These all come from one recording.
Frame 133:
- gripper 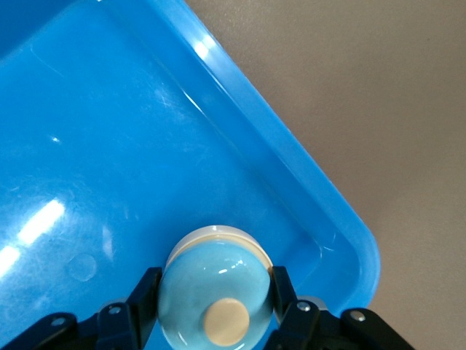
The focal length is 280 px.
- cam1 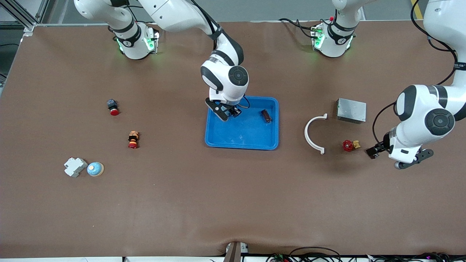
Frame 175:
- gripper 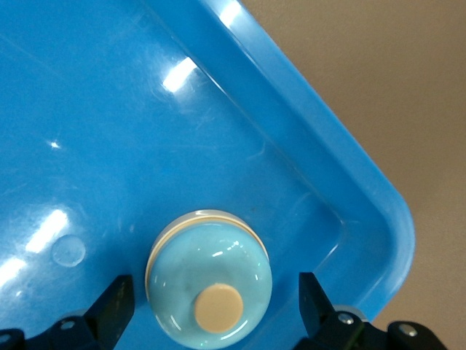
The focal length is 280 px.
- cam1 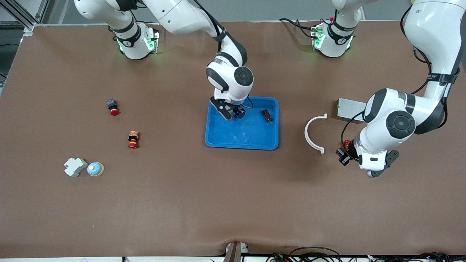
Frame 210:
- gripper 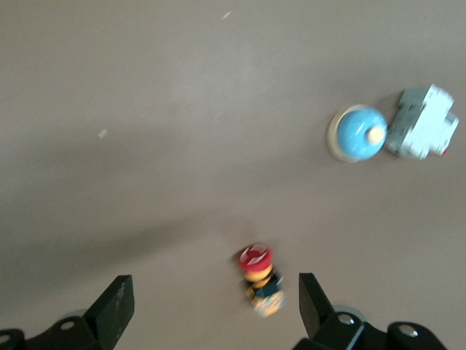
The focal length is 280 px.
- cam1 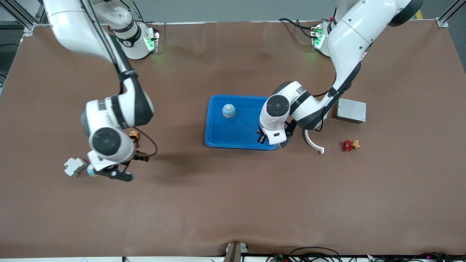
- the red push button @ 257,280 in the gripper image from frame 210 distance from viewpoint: 31.9 cm
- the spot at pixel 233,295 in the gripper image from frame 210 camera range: 34.1 cm
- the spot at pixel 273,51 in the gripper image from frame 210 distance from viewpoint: 30.0 cm
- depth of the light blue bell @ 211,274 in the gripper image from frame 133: 13.2 cm
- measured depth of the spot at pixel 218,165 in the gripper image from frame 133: 17.4 cm
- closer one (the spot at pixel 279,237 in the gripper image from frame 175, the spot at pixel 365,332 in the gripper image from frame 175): the spot at pixel 365,332 in the gripper image from frame 175
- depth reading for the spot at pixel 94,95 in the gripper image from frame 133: 15.7 cm
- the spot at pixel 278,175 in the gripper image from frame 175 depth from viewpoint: 15.9 cm
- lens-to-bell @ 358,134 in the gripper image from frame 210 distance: 30.9 cm
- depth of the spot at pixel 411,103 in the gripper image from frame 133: 20.2 cm
